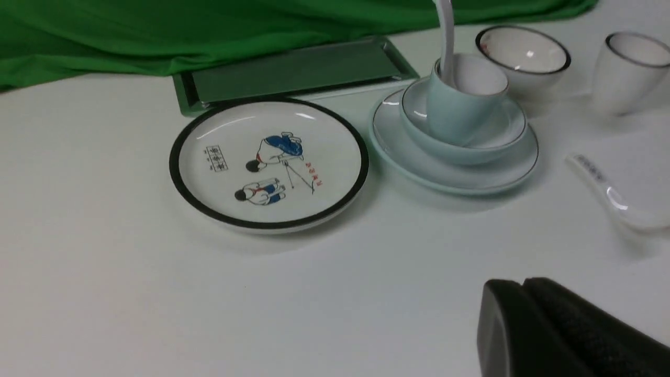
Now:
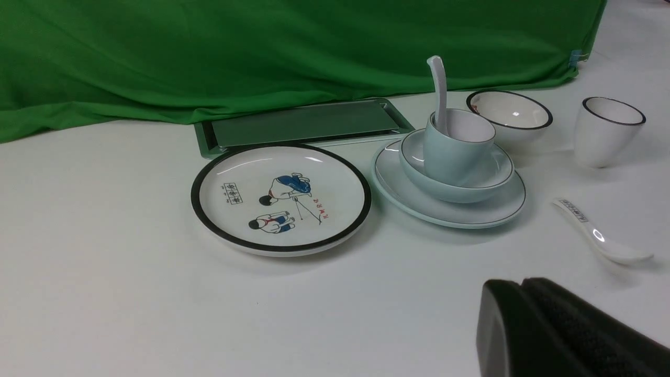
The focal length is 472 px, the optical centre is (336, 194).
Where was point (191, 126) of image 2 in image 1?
[170, 79]
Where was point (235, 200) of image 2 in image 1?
[220, 166]
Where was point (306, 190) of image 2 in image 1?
[298, 153]
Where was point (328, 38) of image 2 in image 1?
out of view
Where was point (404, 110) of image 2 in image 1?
[406, 51]
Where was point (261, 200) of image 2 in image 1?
[249, 165]
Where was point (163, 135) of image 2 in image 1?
[138, 89]
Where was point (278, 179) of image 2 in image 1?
[267, 140]
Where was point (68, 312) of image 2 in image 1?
[40, 304]
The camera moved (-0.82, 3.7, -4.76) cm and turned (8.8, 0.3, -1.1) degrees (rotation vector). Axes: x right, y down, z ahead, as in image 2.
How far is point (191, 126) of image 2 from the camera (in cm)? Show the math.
In image 1: (170, 79)
Lens distortion: small
Corrected for the turn = (170, 79) rotated by (-8.8, -0.3, 1.1) degrees = (173, 150)
Disparity in y = 150 - 126 = 24 px
Pixels from centre = 150 - 194 = -44 px
Depth = (focal length * move down - pixels from centre * move ahead) / disparity = (472 * 3.7 - (-44) * (-4.76)) / 24 = (1746.4 - 209.44) / 24 = 1536.96 / 24 = 64.0 cm
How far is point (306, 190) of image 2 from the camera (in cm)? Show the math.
In image 1: (298, 153)
Lens distortion: small
Corrected for the turn = (298, 153) rotated by (-8.8, -0.3, 1.1) degrees = (296, 225)
Disparity in y = 225 - 190 = 35 px
Pixels from centre = 225 - 194 = 31 px
Depth = (focal length * move down - pixels from centre * move ahead) / disparity = (472 * 3.7 - 31 * (-4.76)) / 35 = (1746.4 - (-147.56)) / 35 = 1893.96 / 35 = 54.1 cm
